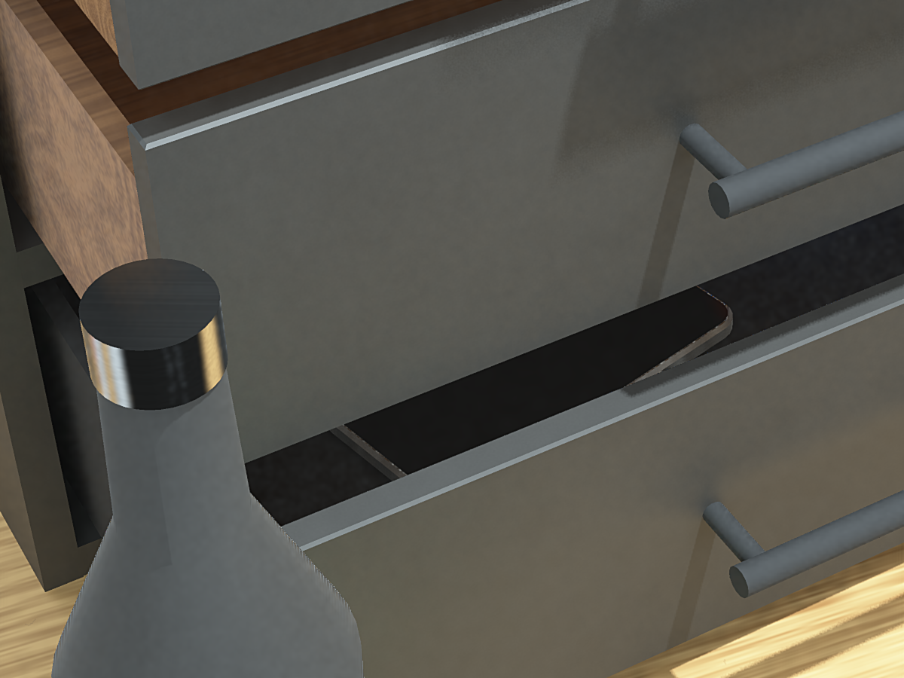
From the lens, pixel <281, 230> is about 0.61 m away.
Between pixel <853, 520> and pixel <261, 227>, the one lying at greater depth is pixel <853, 520>.
The estimated depth of pixel <103, 665> from the camera is 0.54 m.
The z-distance from the camera to pixel <573, 297> is 0.69 m.
Between pixel <573, 297> and pixel <261, 227>, the distance is 0.12 m.
The distance from pixel <281, 230> to pixel <601, 475> is 0.15 m.
The distance between the lens and pixel <601, 475> is 0.71 m.
